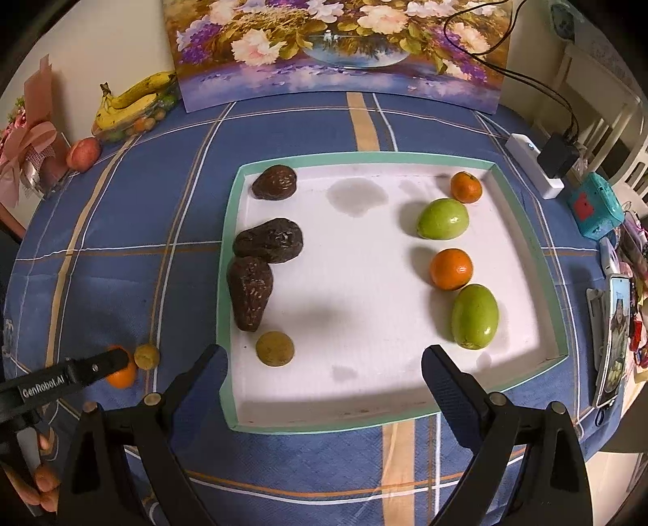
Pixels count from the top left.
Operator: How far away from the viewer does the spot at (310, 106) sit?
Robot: 30.2 centimetres
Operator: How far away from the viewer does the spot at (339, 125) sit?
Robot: 27.5 centimetres
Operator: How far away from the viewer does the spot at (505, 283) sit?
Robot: 19.2 centimetres
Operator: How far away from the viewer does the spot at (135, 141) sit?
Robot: 31.5 centimetres
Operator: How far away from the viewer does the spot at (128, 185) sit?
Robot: 26.3 centimetres
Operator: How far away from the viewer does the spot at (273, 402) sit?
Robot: 16.3 centimetres
